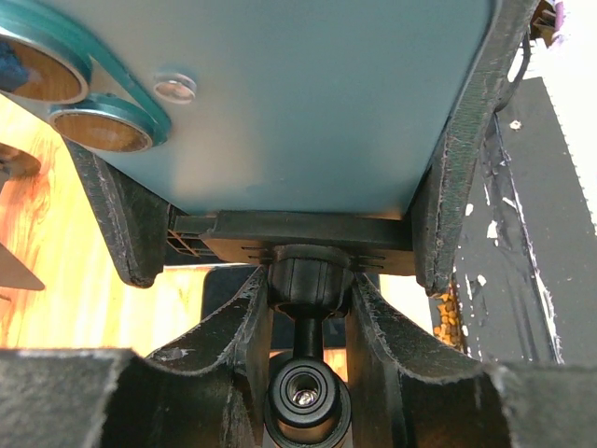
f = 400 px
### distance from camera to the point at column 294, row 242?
about 4.6 inches

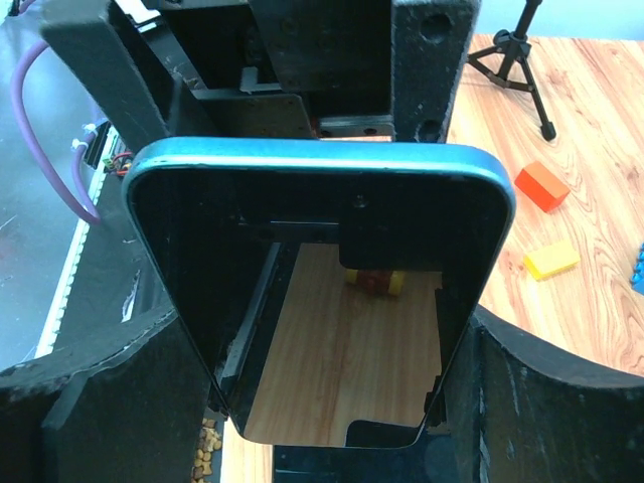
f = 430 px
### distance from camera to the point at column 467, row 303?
about 3.9 inches

